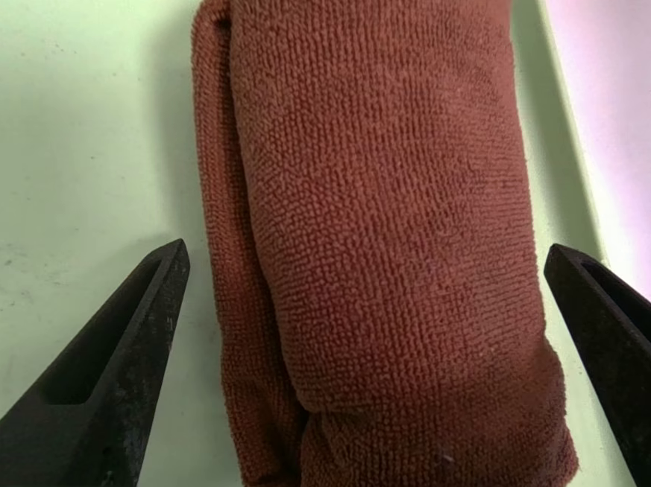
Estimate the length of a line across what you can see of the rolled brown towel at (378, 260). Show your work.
Real size ~ 7.2 cm
Edge pixels: (214, 278), (534, 244)
Size in the image = sqrt((534 - 214)**2 + (278 - 244)**2) = 322 px
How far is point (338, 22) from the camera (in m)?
0.09
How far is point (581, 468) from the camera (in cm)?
15.8
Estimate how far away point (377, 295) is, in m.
0.09
